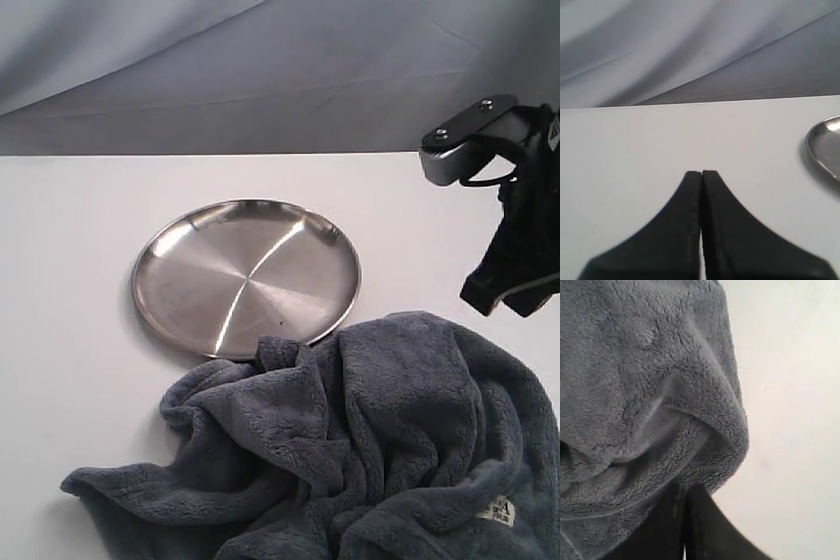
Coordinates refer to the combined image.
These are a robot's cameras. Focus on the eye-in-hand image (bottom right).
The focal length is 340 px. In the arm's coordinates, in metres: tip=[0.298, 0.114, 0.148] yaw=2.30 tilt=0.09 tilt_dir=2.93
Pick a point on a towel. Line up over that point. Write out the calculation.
Towel: pixel (600, 391)
Where the gripper would land: (669, 427)
Offset right in the image ~ -0.039 m
Offset up in the image ~ 0.034 m
Image right, in the arm's axes = (cos(yaw), sin(yaw)) = (cos(2.30), sin(2.30)) = (-0.666, 0.746)
Image up, in the arm's axes = (-sin(yaw), cos(yaw)) = (-0.746, -0.666)
Move = offset right * image right + offset up * image up = -0.039 * (-0.666, 0.746) + 0.034 * (-0.746, -0.666) = (0.001, -0.052) m
Goal = tip + move = (0.298, 0.114) + (0.001, -0.052) = (0.299, 0.062) m
Distance to move = sqrt(0.001**2 + (-0.052)**2) = 0.052 m
Already lined up (within 0.02 m)? 0.052 >= 0.02, so no
